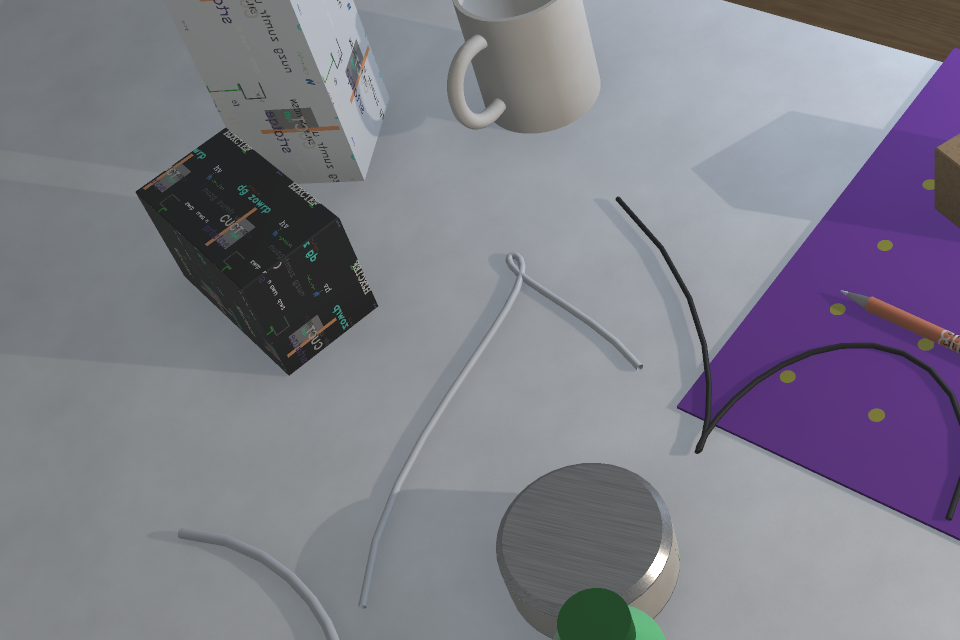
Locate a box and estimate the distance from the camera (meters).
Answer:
(259, 249), 0.809 meters

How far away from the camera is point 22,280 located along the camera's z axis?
3.141 ft

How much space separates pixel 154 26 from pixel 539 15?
37.2cm

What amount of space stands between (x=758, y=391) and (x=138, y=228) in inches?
16.92

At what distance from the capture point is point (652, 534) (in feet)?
2.25

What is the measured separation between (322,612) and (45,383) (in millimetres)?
265

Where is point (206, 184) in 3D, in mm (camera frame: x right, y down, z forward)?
(-159, -79, 854)

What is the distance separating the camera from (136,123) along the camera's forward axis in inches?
40.77

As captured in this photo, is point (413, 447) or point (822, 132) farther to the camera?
point (822, 132)

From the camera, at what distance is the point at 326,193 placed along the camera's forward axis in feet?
3.09

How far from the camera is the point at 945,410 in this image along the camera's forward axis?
0.73 m

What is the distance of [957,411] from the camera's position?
2.378 ft

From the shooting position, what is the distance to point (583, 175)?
2.947 ft

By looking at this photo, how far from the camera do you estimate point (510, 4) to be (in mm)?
944

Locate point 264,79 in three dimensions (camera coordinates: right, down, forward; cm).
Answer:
(-13.0, -14.5, 88.4)

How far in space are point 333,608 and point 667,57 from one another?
424 mm

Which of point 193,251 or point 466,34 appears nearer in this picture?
point 193,251

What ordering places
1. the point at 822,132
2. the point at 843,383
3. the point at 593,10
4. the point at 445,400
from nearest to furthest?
1. the point at 843,383
2. the point at 445,400
3. the point at 822,132
4. the point at 593,10
